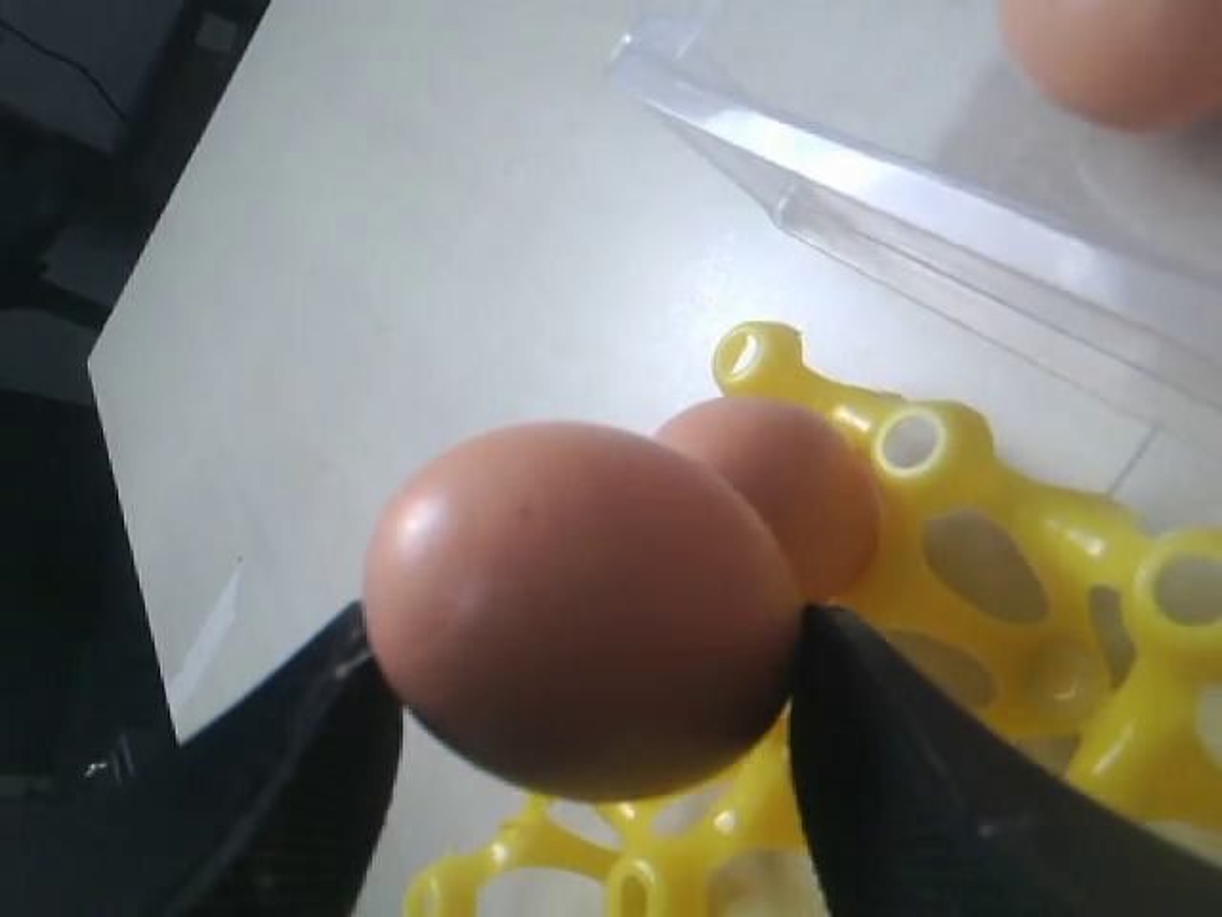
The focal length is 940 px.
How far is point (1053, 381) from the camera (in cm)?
19.3
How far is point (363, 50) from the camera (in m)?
0.506
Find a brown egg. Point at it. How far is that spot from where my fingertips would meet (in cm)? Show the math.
Where the fingertips would meet: pixel (604, 667), depth ≈ 12.0 cm
Brown egg: pixel (583, 612), depth ≈ 8.9 cm
Ahead = object depth - fingertip depth = 8.9 - 12.0 = -3.1 cm
Right of the fingertips ≈ -0.2 cm
Down from the fingertips ≈ -1.4 cm
Straight-line distance = sqrt(ahead^2 + right^2 + down^2) = sqrt((-3.1)^2 + (-0.2)^2 + (-1.4)^2) = 3.4 cm
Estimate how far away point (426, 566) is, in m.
0.091
